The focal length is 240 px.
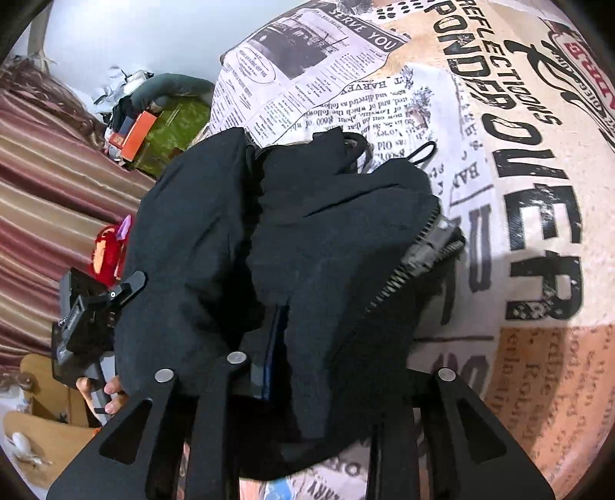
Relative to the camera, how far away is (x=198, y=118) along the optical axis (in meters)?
1.15

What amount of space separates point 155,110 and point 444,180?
1.38m

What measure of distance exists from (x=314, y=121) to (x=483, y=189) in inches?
6.14

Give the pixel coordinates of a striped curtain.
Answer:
(39, 192)

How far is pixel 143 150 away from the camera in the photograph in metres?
1.01

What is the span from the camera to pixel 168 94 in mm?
917

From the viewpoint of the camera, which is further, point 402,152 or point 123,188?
point 123,188

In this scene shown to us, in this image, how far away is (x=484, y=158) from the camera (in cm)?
7.2

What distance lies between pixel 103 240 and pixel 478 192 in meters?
1.13

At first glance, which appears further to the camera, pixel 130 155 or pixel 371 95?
pixel 130 155

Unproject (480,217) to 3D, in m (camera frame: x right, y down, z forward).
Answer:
(0.071, -0.015, 0.073)

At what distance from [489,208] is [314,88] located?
0.19 meters

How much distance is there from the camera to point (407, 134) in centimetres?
12.8

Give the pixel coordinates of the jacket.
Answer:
[327, 230]

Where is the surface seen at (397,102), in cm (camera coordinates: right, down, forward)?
(7.2, -11.3, 13.9)

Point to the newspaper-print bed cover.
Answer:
(518, 192)

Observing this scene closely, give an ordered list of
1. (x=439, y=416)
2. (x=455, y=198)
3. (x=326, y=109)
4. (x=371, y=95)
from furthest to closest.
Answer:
(x=326, y=109) → (x=371, y=95) → (x=455, y=198) → (x=439, y=416)

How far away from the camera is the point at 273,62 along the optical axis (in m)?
0.20

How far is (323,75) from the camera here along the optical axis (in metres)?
0.19

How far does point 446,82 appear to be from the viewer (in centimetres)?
9.7
